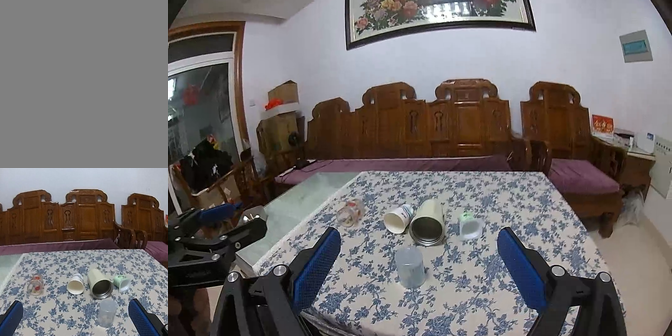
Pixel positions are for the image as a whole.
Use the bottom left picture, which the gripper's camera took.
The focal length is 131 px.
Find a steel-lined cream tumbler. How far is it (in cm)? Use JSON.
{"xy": [99, 286], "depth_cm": 54.0}
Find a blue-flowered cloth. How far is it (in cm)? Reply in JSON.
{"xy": [67, 334], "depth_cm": 37.3}
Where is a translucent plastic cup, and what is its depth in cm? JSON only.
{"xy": [106, 316], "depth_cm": 36.6}
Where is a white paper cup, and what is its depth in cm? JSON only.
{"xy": [75, 284], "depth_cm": 54.0}
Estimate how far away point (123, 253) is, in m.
0.935
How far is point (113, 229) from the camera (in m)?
1.581
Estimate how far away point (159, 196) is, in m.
1.450
